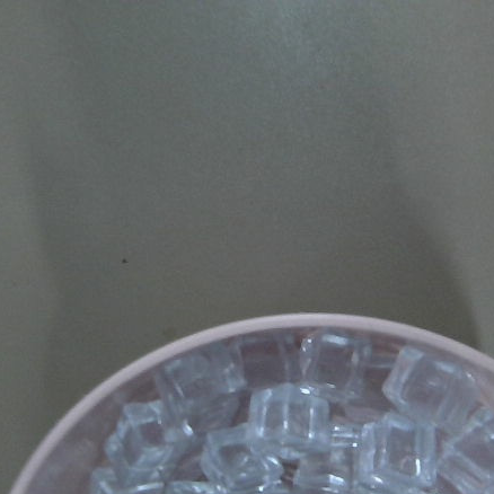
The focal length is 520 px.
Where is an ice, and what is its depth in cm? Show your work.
Position in the image: (430, 388)
Edge pixels: (391, 373), (473, 407)
Span in the image = √((473 - 391)² + (407 - 373)²) = 89 px
Actual span ≈ 2.9 cm
Distance from the camera = focal length · actual span / span in the image = 520 · 2.9 / 89 = 16.9 cm
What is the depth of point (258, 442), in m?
0.192
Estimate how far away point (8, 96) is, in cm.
23.9
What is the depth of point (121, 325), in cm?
24.7
